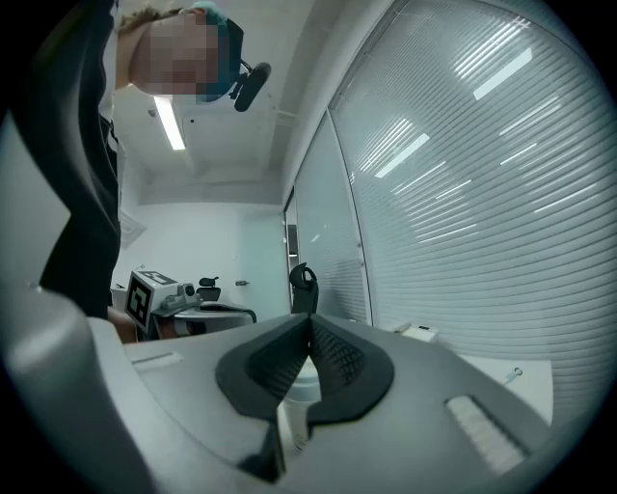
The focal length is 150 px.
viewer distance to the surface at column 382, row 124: 0.53 m
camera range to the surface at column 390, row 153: 0.52 m
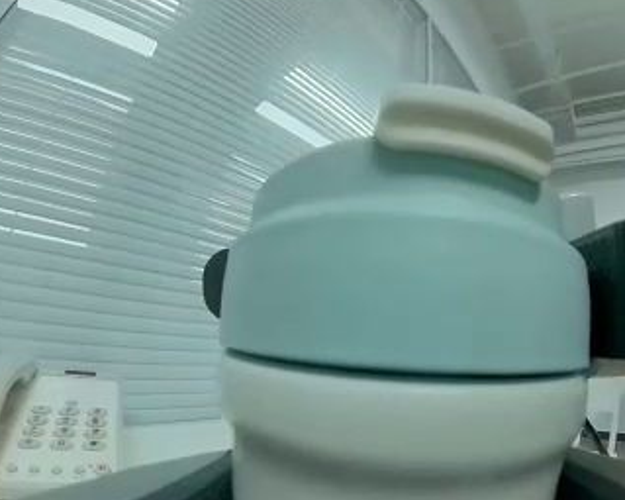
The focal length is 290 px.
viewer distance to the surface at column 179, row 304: 0.45 m
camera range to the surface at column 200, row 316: 0.47 m
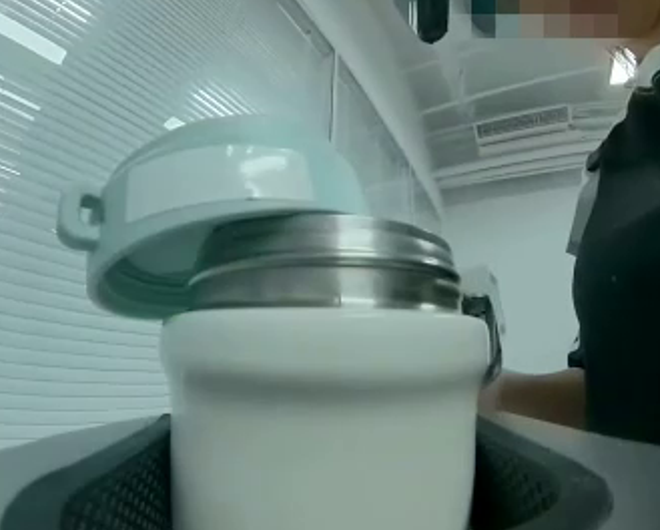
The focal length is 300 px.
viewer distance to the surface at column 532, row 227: 2.71 m
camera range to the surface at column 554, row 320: 2.34 m
